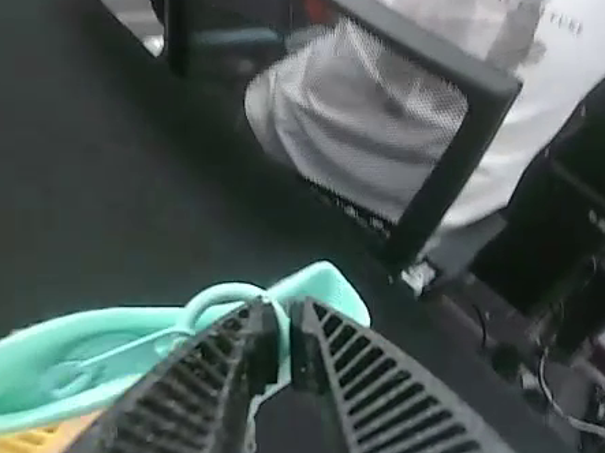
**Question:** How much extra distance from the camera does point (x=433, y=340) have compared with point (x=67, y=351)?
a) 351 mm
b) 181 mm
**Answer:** a

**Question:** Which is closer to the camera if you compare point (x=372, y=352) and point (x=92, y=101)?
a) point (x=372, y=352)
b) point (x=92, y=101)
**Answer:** a

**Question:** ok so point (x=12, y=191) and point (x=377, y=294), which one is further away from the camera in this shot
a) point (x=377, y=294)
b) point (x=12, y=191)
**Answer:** a

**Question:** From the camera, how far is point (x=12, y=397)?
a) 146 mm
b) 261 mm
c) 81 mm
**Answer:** a

